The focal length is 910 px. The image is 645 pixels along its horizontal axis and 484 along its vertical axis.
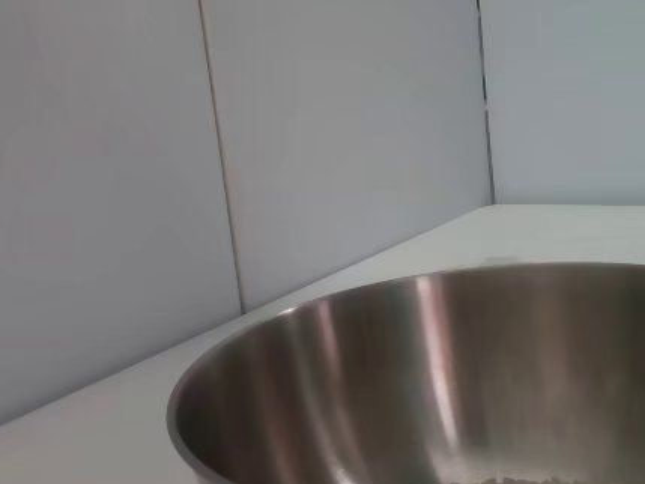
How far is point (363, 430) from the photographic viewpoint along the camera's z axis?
38.4 cm

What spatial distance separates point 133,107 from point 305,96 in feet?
0.572

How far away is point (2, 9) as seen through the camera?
53.5 cm

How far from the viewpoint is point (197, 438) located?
304 millimetres

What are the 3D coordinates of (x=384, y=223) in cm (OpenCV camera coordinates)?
(5.6, -1.7, 83.0)

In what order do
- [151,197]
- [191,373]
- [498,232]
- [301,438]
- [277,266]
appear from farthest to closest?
[498,232]
[277,266]
[151,197]
[301,438]
[191,373]

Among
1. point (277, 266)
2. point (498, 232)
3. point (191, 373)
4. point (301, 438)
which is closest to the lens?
point (191, 373)

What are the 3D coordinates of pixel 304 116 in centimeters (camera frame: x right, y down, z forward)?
(-1.5, -10.2, 74.0)

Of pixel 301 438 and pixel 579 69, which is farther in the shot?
pixel 579 69

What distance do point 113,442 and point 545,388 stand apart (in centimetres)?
23.9

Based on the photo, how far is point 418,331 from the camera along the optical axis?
39.6 cm

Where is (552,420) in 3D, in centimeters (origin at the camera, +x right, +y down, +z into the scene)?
(9.6, 7.5, 38.3)

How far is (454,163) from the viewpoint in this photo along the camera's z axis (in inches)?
36.10

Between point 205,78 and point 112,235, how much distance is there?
0.136 m

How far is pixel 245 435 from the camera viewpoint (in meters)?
0.341

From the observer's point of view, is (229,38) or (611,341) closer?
(611,341)

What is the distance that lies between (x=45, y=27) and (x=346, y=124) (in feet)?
0.958

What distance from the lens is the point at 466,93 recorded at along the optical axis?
925 millimetres

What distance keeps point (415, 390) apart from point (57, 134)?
29.6 centimetres

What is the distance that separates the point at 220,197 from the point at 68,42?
159mm

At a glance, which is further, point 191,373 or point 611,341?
point 611,341

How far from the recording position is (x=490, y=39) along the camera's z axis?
0.938 meters

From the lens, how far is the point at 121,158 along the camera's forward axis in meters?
0.604
